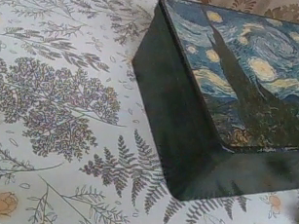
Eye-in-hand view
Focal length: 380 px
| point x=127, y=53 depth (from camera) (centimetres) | 42.8 |
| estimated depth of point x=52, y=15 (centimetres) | 42.0 |
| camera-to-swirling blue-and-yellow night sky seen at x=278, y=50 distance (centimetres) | 38.7 |
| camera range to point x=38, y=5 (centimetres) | 42.2 |
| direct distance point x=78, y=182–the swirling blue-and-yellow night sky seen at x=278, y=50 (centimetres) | 24.0 |
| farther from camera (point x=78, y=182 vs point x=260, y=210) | point x=260, y=210 |
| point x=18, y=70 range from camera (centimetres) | 35.6 |
